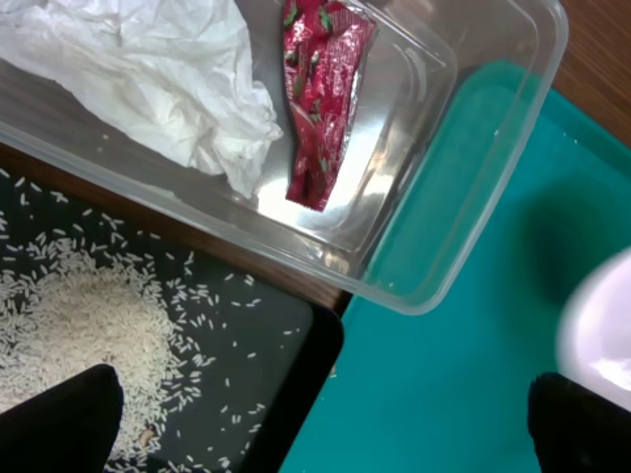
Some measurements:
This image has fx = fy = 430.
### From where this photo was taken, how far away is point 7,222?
~26.0 cm

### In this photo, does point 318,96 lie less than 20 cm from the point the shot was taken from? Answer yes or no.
No

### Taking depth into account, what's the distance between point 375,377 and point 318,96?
~22.3 cm

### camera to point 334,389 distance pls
~33.8 cm

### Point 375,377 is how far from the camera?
~34.6 cm

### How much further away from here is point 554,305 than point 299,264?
~8.7 cm

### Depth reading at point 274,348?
~31.9 cm

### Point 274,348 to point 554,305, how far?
~25.9 cm

